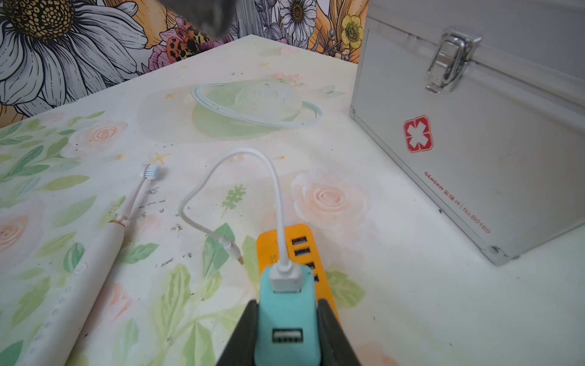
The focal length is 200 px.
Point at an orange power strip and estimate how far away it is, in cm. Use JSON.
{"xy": [303, 253], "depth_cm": 16.0}
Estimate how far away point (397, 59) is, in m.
0.219
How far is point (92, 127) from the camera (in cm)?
36.2
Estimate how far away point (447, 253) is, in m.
0.189
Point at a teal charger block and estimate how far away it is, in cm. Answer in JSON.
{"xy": [287, 339], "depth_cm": 7.1}
